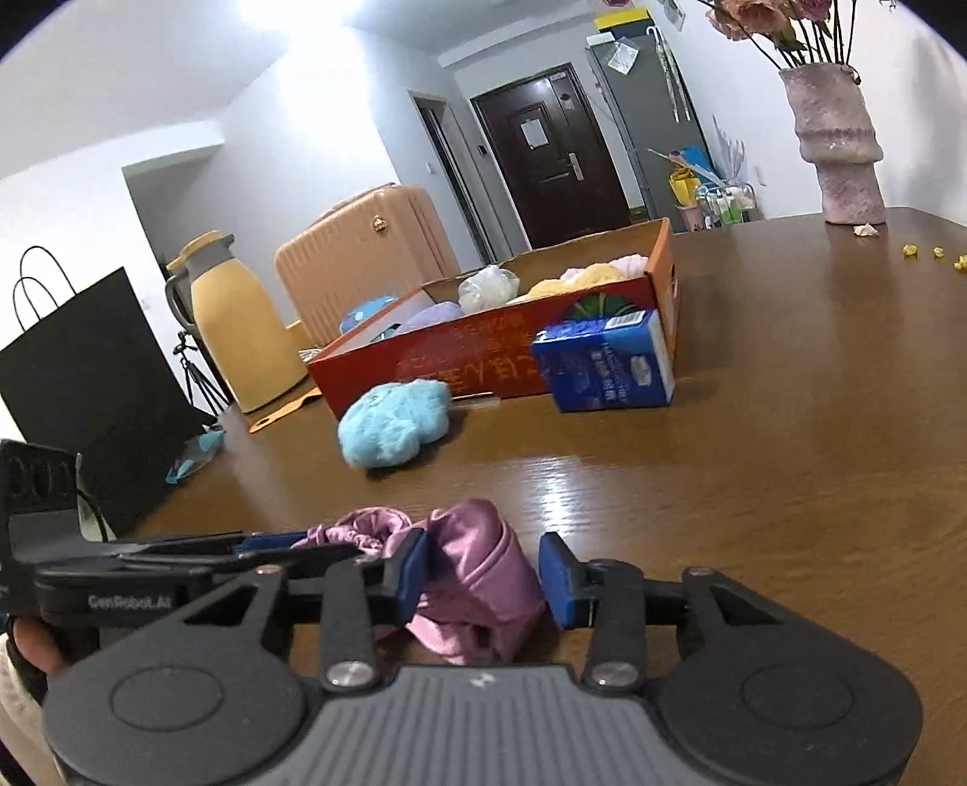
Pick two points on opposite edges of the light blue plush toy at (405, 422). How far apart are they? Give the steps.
Actual size ≈ 8.0 cm
Edge pixels: (338, 431), (447, 417)
Size in the image = √((447 − 338)² + (431 − 417)²) = 110 px
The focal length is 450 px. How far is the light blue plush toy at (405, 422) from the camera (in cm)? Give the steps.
Depth = focal length × actual size ÷ size in the image = 450 × 8.0 ÷ 110 = 32.7 cm
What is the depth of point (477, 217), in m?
3.662
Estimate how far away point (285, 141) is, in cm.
255.3
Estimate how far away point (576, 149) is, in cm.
387.9
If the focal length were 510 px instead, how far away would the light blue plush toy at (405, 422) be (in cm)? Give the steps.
Depth = focal length × actual size ÷ size in the image = 510 × 8.0 ÷ 110 = 37.1 cm
